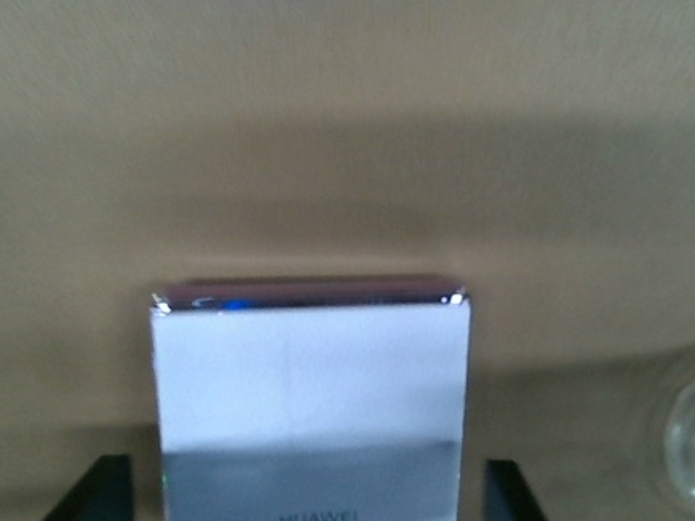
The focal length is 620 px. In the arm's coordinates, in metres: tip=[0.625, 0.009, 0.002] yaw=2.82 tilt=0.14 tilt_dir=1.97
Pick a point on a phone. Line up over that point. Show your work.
Phone: pixel (310, 441)
Where the gripper would land: (314, 476)
Error right in the picture ≈ -0.001 m
Error up in the picture ≈ 0.016 m
Picture right, in the arm's axes = (cos(yaw), sin(yaw)) = (cos(2.82), sin(2.82)) = (-0.949, 0.316)
Picture up, in the arm's axes = (-sin(yaw), cos(yaw)) = (-0.316, -0.949)
Move = error right × picture right + error up × picture up = -0.001 × (-0.949, 0.316) + 0.016 × (-0.316, -0.949) = (-0.004, -0.015) m
Target = tip + move = (0.625, 0.009) + (-0.004, -0.015) = (0.621, -0.006) m
Length of the move = √((-0.004)² + (-0.015)²) = 0.016 m
Lined up before the move (within 0.02 m)? 0.016 < 0.02, so yes
